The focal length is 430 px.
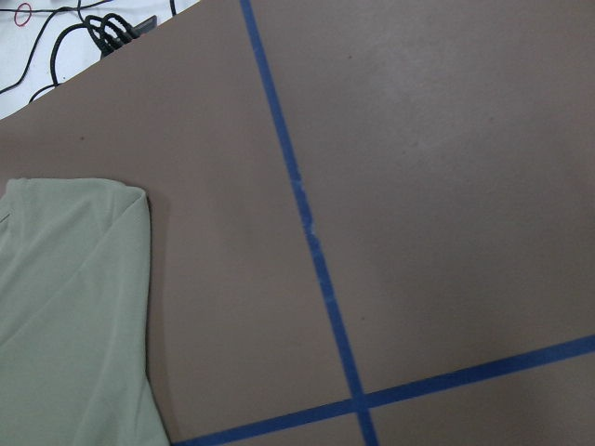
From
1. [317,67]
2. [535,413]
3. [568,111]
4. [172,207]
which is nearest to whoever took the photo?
[535,413]

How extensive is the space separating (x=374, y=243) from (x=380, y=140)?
8.3 cm

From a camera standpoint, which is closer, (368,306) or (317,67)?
(368,306)

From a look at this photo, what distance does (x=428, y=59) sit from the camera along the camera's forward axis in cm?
34.3

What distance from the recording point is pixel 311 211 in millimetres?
355

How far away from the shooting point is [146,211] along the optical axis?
411 millimetres

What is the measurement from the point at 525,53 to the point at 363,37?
0.418ft

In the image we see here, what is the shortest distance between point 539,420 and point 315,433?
6.03 inches

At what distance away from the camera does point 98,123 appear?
457 mm

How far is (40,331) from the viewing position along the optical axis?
43.3cm

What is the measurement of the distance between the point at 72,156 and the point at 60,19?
1.127 ft

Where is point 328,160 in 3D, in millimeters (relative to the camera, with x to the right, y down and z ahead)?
(25, -51, 357)

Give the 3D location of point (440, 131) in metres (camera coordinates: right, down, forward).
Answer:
(0.108, -0.069, 0.329)

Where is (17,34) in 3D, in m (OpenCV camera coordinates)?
(-0.462, -0.307, 0.702)

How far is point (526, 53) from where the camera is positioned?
0.32 metres

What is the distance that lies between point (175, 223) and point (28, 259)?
18.6cm

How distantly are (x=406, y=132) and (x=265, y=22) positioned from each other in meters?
0.18

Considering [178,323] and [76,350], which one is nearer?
[178,323]

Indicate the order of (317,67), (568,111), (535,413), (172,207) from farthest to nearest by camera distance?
(172,207) > (317,67) > (568,111) > (535,413)

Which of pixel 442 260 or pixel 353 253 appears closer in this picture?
pixel 442 260

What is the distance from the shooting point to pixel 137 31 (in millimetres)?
568

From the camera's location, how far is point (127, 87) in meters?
0.45

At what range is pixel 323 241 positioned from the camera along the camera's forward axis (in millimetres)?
347
